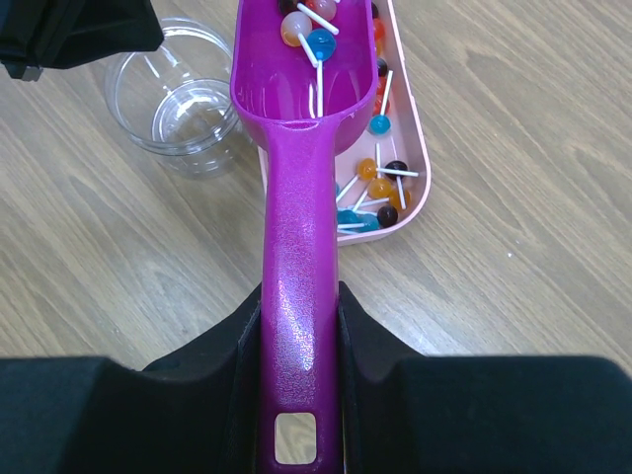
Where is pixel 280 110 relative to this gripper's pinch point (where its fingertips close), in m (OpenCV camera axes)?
(-0.012, -0.080, 0.031)

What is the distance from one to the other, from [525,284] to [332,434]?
21.9 cm

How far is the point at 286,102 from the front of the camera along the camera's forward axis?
0.595 ft

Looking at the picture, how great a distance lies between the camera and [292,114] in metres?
0.182

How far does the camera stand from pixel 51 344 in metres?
0.265

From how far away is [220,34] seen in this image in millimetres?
300

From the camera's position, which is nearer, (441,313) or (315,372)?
(315,372)

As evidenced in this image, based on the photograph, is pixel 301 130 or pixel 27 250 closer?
pixel 301 130

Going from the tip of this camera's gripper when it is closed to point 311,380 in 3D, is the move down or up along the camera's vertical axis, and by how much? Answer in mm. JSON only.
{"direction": "down", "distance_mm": 17}

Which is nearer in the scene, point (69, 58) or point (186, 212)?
point (69, 58)

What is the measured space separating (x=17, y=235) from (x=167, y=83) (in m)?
0.156

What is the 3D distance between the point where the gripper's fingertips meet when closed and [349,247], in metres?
0.126

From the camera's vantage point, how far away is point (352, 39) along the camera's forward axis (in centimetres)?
17.3

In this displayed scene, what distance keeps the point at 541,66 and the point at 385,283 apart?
204mm

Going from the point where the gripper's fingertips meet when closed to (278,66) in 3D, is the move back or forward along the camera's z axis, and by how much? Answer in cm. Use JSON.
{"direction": "forward", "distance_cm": 3.3}

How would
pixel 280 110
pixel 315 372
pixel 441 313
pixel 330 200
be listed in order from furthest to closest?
pixel 441 313 > pixel 280 110 > pixel 330 200 > pixel 315 372

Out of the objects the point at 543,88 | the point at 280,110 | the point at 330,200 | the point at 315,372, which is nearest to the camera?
the point at 315,372

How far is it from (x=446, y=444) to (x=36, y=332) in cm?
31.8

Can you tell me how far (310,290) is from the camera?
0.110 meters

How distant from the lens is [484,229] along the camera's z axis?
272mm

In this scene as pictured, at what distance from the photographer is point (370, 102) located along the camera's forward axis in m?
0.140

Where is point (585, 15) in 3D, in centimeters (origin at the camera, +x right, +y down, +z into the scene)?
(20.6, -17.3, 29.7)

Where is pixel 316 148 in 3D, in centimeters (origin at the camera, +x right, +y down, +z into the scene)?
(-0.1, -2.9, 12.6)

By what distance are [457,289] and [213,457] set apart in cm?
22.9

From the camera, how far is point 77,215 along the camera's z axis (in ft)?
0.916

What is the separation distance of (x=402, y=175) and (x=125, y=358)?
0.226 metres

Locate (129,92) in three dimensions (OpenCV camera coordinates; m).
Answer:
(-0.144, -0.112, 0.293)
